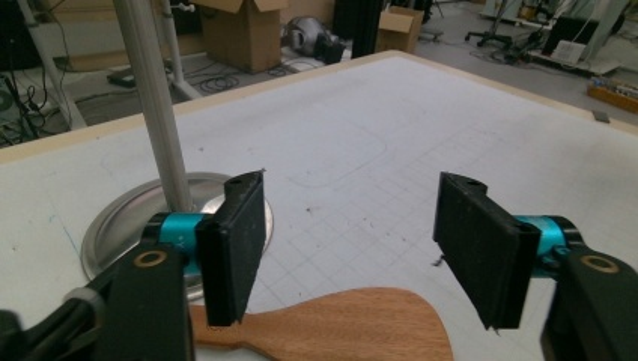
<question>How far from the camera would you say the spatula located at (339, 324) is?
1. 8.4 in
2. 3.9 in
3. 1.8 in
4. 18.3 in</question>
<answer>1.</answer>
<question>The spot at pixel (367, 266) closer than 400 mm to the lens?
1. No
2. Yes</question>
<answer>2.</answer>
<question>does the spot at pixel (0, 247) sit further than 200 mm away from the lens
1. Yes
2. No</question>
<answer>1.</answer>
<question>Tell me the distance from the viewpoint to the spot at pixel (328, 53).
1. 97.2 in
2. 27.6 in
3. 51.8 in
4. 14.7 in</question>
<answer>1.</answer>
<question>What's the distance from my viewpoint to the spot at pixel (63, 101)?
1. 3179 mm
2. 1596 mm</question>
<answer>2.</answer>
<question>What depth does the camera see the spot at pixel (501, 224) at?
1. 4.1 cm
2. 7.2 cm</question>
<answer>2.</answer>
